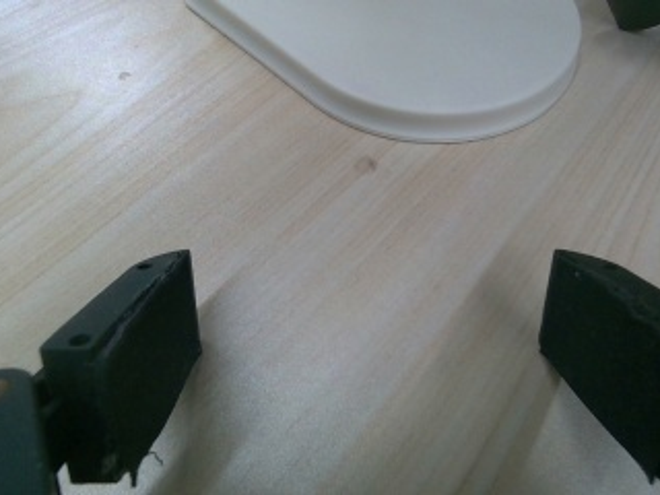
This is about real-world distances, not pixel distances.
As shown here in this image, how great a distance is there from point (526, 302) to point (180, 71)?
0.413 feet

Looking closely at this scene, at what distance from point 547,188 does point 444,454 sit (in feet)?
0.255

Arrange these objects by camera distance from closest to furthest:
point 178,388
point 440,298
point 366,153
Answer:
point 178,388, point 440,298, point 366,153

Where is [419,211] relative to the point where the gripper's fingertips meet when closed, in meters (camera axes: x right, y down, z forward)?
(0.016, -0.017, 0.009)

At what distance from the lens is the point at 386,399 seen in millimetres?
98

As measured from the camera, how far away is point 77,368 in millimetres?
59

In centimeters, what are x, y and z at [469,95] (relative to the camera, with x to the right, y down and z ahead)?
(4.0, -4.4, 12.9)

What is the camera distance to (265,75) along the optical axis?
0.477 feet

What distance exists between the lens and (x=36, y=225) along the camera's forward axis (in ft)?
0.386

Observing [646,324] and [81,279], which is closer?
[646,324]

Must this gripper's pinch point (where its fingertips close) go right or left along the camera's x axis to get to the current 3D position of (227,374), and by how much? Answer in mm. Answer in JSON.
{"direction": "left", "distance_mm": 32}

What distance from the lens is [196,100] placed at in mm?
140

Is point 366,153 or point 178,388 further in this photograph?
point 366,153

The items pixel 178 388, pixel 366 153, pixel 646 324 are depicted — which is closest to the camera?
pixel 646 324

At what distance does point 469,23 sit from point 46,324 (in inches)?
5.89

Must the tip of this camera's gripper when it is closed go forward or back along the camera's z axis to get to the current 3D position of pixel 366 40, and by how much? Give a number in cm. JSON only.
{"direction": "forward", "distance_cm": 2.6}

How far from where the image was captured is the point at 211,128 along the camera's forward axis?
0.134 metres

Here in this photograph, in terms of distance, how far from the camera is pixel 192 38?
154 mm

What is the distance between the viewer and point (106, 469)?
0.063 metres

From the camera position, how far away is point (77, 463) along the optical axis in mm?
62

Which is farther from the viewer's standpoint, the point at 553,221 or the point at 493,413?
the point at 553,221

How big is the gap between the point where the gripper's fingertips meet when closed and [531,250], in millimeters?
44

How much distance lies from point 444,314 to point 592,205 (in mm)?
55

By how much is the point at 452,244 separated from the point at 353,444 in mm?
55

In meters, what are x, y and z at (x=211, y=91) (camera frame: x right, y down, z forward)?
(-0.038, -0.049, 0.142)

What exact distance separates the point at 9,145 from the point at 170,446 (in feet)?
0.331

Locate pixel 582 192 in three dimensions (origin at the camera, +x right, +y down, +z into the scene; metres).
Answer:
(0.071, -0.015, 0.125)
